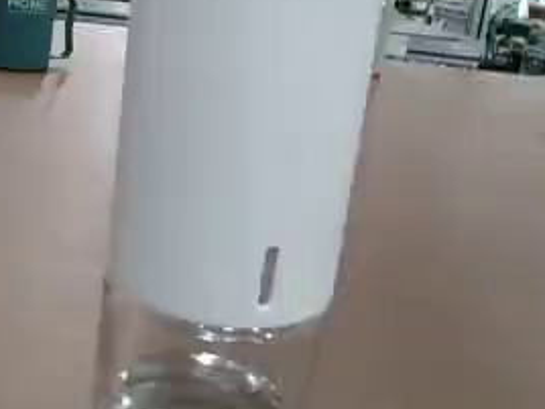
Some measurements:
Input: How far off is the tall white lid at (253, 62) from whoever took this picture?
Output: 0.173 meters or so.
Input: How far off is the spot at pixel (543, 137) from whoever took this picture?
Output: 0.887 meters or so.
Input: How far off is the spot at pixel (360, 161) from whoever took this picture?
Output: 0.669 meters or so.
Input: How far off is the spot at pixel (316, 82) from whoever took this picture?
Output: 0.180 meters or so.
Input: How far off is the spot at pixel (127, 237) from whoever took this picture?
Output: 0.195 meters or so.
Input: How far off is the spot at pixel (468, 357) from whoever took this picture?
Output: 0.353 meters or so.
